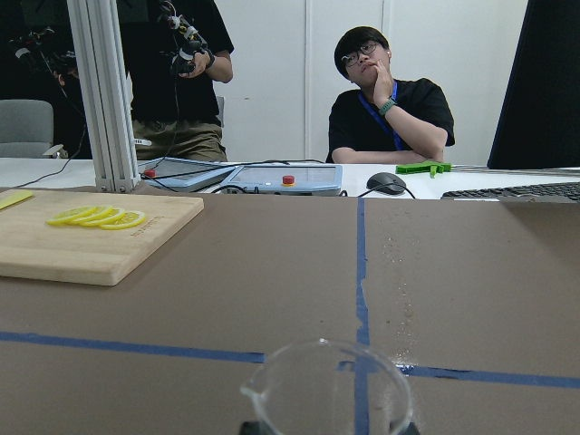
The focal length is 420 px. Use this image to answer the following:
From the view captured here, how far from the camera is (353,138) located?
5.133 feet

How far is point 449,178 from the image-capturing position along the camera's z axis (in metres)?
1.137

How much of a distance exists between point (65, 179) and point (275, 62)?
1556mm

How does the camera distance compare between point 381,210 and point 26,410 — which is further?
point 381,210

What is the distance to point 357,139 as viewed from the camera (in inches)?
61.46

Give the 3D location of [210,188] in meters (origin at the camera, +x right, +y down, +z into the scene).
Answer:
(-0.205, -0.069, 1.069)

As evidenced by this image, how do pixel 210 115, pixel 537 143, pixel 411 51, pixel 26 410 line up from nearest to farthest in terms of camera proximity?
pixel 26 410 → pixel 537 143 → pixel 210 115 → pixel 411 51

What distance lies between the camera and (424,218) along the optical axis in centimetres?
57.6

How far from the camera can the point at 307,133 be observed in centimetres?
253.9

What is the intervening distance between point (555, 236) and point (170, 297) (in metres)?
0.454

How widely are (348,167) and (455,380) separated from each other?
1.027 metres

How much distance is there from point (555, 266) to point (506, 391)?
0.223 metres

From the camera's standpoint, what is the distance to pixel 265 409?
0.259 m

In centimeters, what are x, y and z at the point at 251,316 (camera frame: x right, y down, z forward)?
(-3.4, 8.6, 35.9)

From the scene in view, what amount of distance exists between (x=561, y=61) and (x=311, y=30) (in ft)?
6.329

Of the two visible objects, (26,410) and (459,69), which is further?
(459,69)

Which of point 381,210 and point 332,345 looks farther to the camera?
point 381,210

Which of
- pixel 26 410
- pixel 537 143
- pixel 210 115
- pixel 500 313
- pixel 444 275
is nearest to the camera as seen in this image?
pixel 26 410

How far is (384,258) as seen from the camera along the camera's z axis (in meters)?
0.462

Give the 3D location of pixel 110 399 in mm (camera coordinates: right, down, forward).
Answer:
(-117, 119, 271)

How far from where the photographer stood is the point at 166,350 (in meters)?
0.319

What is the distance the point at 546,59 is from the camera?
2.015 ft

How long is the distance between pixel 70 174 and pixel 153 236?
948 mm
